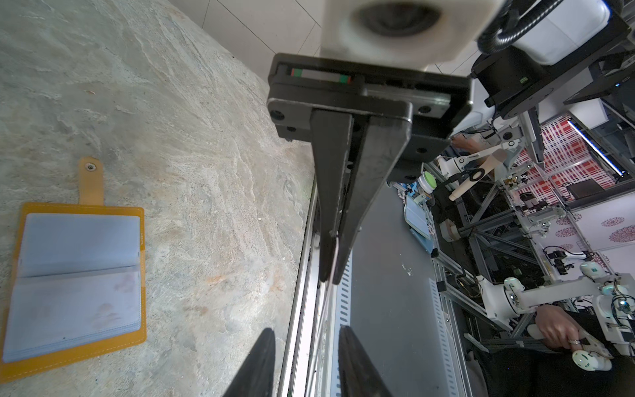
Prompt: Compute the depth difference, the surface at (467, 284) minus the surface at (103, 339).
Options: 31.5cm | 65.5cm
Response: 65.5cm

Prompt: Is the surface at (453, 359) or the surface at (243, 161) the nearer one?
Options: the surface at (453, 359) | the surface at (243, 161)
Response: the surface at (243, 161)

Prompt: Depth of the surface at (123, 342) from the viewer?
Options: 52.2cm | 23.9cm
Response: 23.9cm

